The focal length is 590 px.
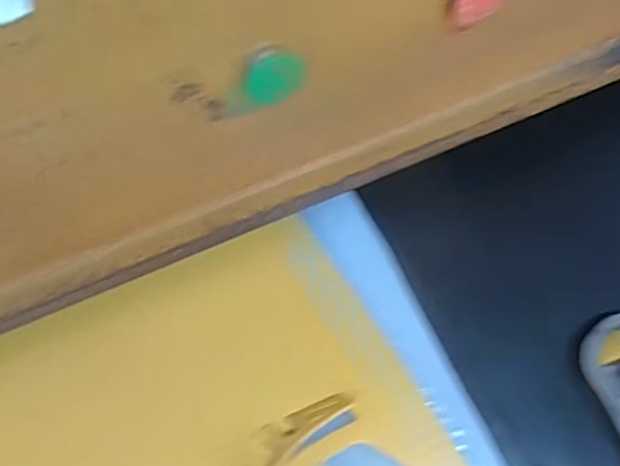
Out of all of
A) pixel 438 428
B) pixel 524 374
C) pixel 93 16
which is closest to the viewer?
pixel 93 16

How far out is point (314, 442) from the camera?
1.397 feet

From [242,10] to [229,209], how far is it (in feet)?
0.589

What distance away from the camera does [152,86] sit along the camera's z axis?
0.353m

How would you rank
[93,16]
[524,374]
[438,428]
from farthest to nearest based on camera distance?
1. [524,374]
2. [438,428]
3. [93,16]

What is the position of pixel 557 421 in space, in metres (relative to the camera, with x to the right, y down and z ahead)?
(0.203, 0.154, 0.482)

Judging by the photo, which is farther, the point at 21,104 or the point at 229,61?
the point at 229,61

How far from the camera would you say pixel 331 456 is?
0.425 m

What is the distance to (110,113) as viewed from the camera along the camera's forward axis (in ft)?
1.175

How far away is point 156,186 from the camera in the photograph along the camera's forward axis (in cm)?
43.3

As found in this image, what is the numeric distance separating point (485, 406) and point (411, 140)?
23.2 centimetres

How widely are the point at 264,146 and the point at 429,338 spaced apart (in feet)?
0.669

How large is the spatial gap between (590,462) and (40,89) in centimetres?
46.9

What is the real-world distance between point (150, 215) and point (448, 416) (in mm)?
275

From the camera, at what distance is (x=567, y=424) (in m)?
0.479

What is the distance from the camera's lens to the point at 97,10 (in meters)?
0.291

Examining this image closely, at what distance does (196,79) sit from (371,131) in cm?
17.2

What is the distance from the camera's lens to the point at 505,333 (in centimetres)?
54.6

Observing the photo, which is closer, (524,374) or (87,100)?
(87,100)

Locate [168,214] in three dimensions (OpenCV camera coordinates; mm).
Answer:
(-111, -15, 461)

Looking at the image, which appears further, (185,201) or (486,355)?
(486,355)

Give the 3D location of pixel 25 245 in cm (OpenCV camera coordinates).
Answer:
(-20.0, 0.9, 41.4)

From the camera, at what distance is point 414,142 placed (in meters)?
0.500
